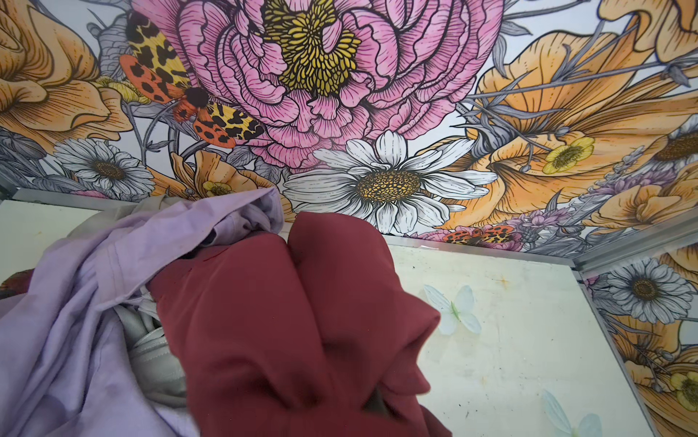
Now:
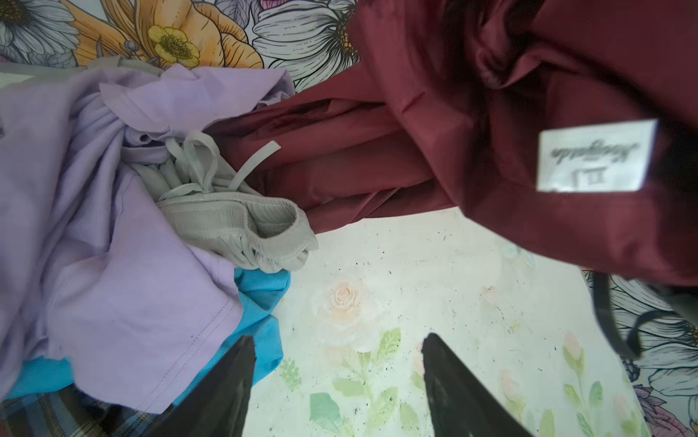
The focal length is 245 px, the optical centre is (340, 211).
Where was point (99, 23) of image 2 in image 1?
[169, 179]
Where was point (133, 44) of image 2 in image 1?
[191, 191]
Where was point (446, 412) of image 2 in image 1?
on the gripper
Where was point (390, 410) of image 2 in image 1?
out of view
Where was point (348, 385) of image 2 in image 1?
out of view
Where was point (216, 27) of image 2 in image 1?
[254, 183]
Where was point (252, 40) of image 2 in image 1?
[282, 191]
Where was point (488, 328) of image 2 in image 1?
out of view
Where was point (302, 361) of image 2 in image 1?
out of view
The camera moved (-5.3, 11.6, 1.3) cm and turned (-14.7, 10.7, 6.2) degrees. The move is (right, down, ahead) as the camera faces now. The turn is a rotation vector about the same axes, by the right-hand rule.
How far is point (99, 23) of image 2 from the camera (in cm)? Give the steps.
Same point in image 1: (169, 179)
Lens distortion: small, but non-square pixels can throw off triangulation
Depth by eye: about 31.2 cm
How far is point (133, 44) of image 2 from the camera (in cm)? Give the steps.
Same point in image 1: (191, 191)
Lens distortion: small, but non-square pixels can throw off triangulation
Depth by eye: about 34.3 cm
